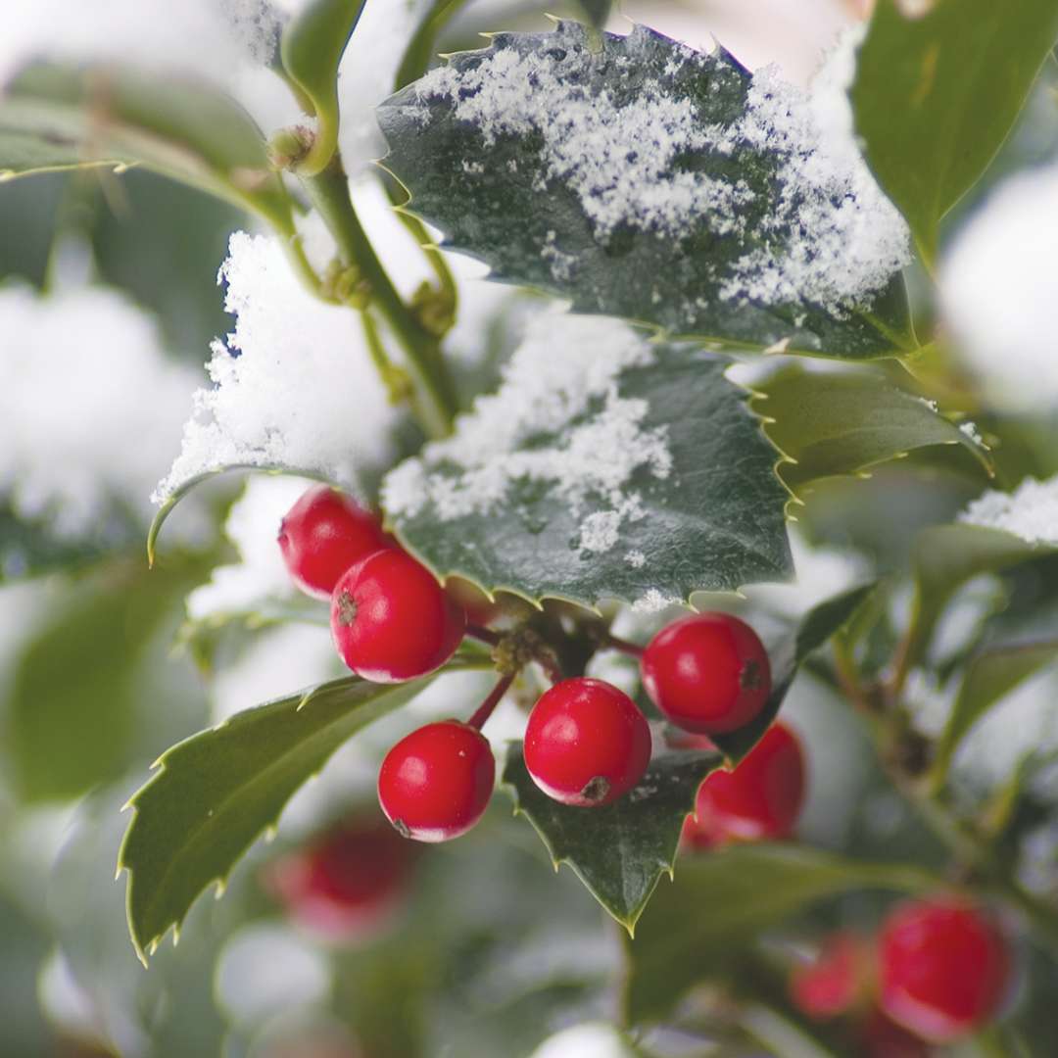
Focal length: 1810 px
<question>How far away does the spiny holly leaf at (652, 192) sit from the point where this was shot?</question>
<answer>approximately 117 millimetres</answer>
<question>How far away does the holly berry cluster at (563, 718) sit from the point where this was shot?</question>
<answer>approximately 117 millimetres</answer>
<question>How far away does the green stem at (386, 301) sit from the point where this was shot?</question>
<answer>approximately 129 millimetres</answer>
<question>How far away does the surface at (324, 354) sit from the point where this was shot?</question>
<answer>approximately 134 millimetres</answer>
